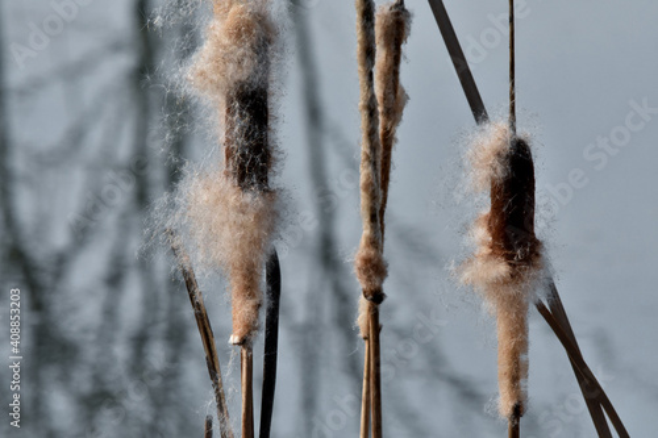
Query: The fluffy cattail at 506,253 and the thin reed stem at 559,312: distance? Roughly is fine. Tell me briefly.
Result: My estimate is 62 mm.
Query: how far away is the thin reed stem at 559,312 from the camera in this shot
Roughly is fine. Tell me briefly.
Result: Close to 606 mm.
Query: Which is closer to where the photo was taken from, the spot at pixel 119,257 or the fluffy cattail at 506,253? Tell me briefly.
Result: The fluffy cattail at 506,253 is closer to the camera.
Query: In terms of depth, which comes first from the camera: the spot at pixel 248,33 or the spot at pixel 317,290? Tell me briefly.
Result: Pretty sure it's the spot at pixel 248,33.
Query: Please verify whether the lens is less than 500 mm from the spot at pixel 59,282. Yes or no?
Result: No
